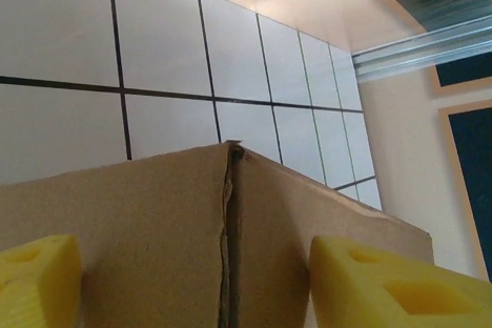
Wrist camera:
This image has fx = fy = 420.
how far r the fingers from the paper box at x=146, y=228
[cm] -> 1.2 cm.
